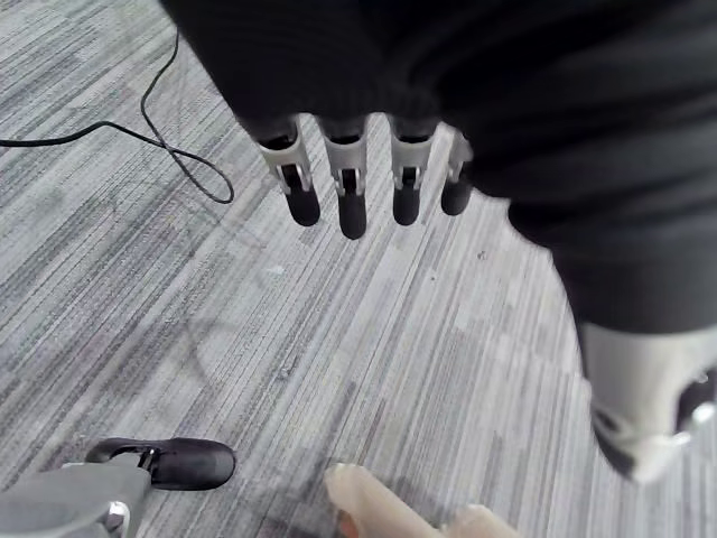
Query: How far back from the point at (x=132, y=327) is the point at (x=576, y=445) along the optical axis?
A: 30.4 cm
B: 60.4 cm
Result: A: 30.4 cm
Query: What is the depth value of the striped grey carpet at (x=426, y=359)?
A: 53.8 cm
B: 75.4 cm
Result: B: 75.4 cm
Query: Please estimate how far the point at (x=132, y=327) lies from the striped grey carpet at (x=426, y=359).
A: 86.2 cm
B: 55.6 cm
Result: B: 55.6 cm
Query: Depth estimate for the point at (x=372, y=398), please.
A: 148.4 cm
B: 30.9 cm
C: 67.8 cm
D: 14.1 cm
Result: C: 67.8 cm
